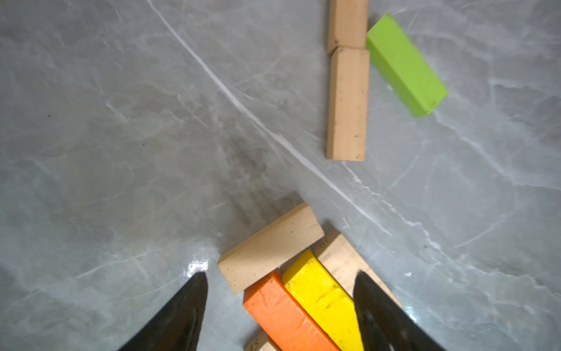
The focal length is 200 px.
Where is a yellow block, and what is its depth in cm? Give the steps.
Pixel: (319, 298)
Edge pixels: (313, 319), (345, 291)
Span in the image = √((345 − 313)² + (319 − 291)²) = 43 px
True span ≈ 3.0 cm
Distance from the camera = focal length × true span / span in the image = 200 × 3.0 / 43 = 14.0 cm
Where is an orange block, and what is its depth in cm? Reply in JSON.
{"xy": [282, 316], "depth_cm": 14.1}
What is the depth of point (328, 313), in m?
0.145
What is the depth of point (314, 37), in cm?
15.3
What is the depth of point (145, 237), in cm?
14.3
